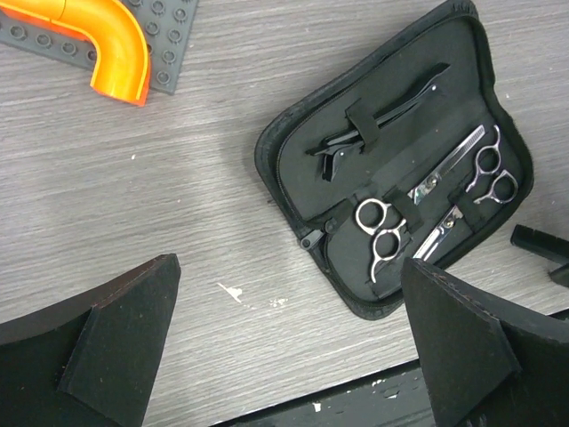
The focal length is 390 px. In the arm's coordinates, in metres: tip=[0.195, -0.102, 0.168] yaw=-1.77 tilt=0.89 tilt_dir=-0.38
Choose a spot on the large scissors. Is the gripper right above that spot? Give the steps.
Large scissors: at (501, 173)
Spot straight below the gripper: (246, 237)
Offset right in the picture ≈ 0.226 m
Offset up in the picture ≈ 0.055 m
Picture right, in the arm's axes = (cos(yaw), sin(yaw)) = (cos(-1.77), sin(-1.77)) = (-0.198, -0.980)
Picture up, in the arm's axes = (-sin(yaw), cos(yaw)) = (0.980, -0.198)
Move = offset right × picture right + offset up × picture up = 0.226 × (-0.198, -0.980) + 0.055 × (0.980, -0.198) = (0.009, -0.232) m
New position = tip + move = (0.195, -0.102) + (0.009, -0.232) = (0.204, -0.334) m
Length of the move = √(0.009² + (-0.232)²) = 0.232 m
Lined up (within 0.02 m)? 0.232 ≥ 0.02, so no
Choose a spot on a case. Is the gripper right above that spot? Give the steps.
Case: at (352, 147)
Spot straight below the gripper: (246, 237)
Offset right in the picture ≈ 0.074 m
Offset up in the picture ≈ 0.068 m
Picture right, in the arm's axes = (cos(yaw), sin(yaw)) = (cos(-1.77), sin(-1.77)) = (-0.198, -0.980)
Picture up, in the arm's axes = (-sin(yaw), cos(yaw)) = (0.980, -0.198)
Move = offset right × picture right + offset up × picture up = 0.074 × (-0.198, -0.980) + 0.068 × (0.980, -0.198) = (0.052, -0.086) m
New position = tip + move = (0.195, -0.102) + (0.052, -0.086) = (0.247, -0.188) m
Length of the move = √(0.052² + (-0.086)²) = 0.100 m
Lined up (within 0.02 m)? 0.100 ≥ 0.02, so no
